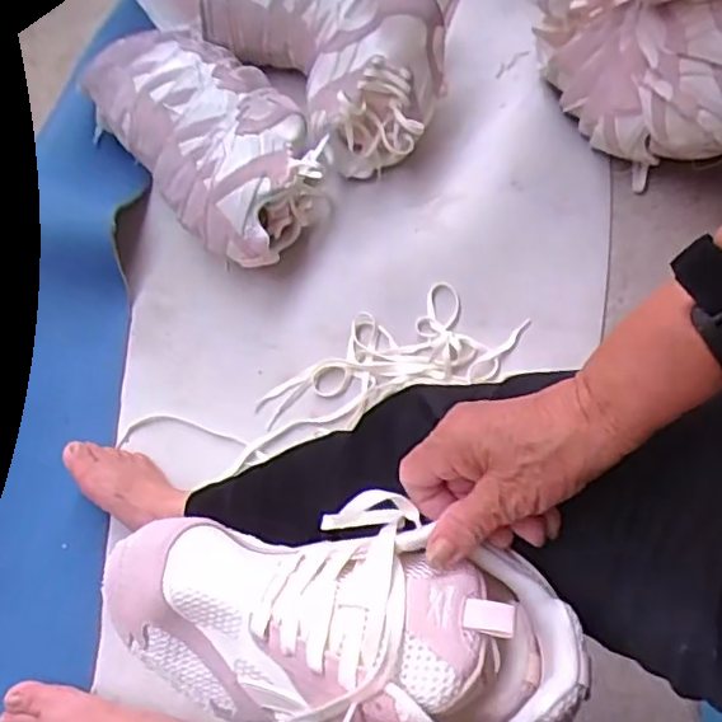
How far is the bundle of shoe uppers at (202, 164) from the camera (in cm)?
93.4
